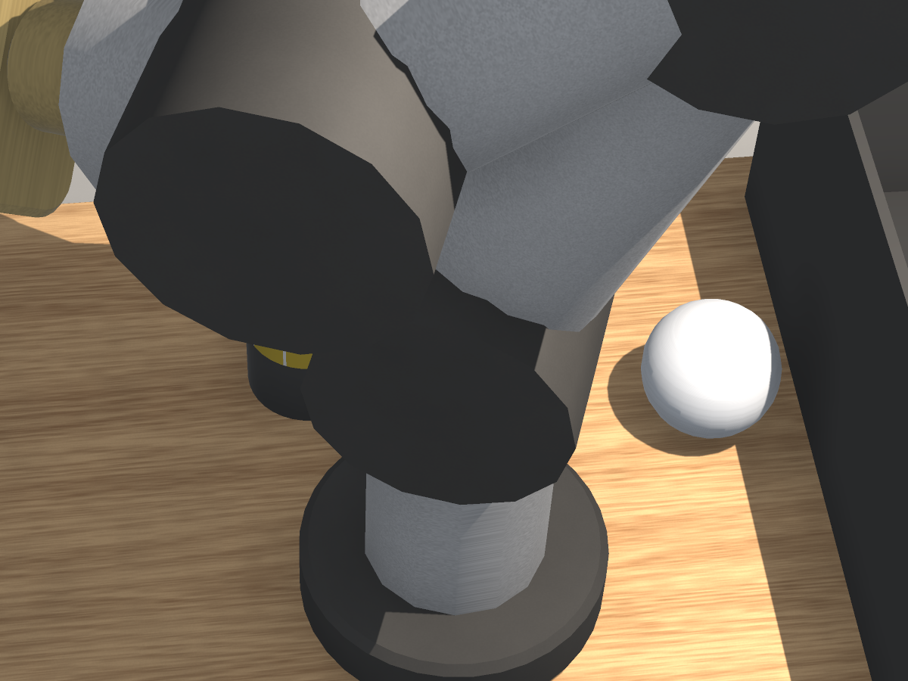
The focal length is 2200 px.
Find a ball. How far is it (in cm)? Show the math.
Pixel: (711, 368)
Endpoints: (641, 368), (781, 368)
Size in pixels = 781 - 641 = 140 px
Real size ≈ 6.6 cm
Distance = focal length × real size / size in pixels = 2200 × 6.6 / 140 = 103.7 cm
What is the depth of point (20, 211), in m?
0.757
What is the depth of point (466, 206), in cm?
77.6
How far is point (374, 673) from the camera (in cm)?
95.6
